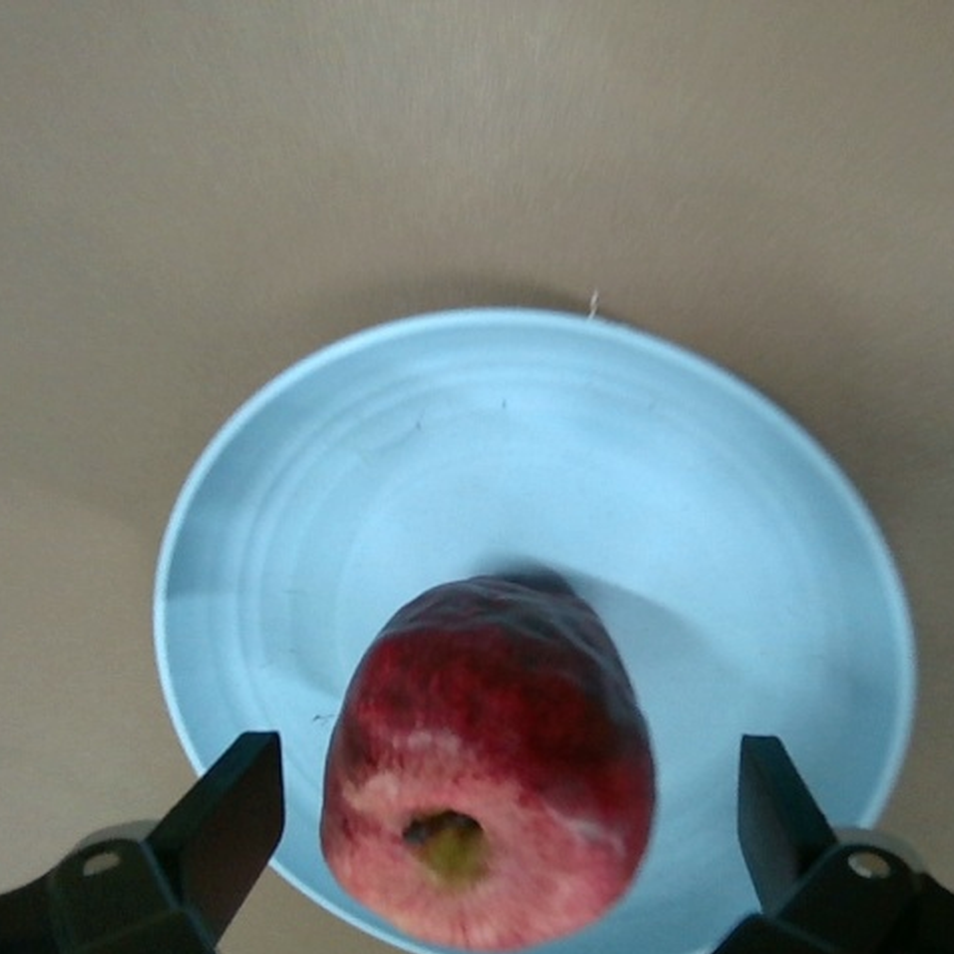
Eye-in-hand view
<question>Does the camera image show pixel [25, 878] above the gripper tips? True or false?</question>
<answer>false</answer>
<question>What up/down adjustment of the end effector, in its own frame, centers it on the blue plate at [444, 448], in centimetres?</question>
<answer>up 6.9 centimetres</answer>
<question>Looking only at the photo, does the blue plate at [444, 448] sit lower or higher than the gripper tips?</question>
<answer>higher</answer>
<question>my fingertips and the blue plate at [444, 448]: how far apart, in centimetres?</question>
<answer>8.3 centimetres</answer>
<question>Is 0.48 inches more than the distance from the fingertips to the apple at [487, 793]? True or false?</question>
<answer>false</answer>
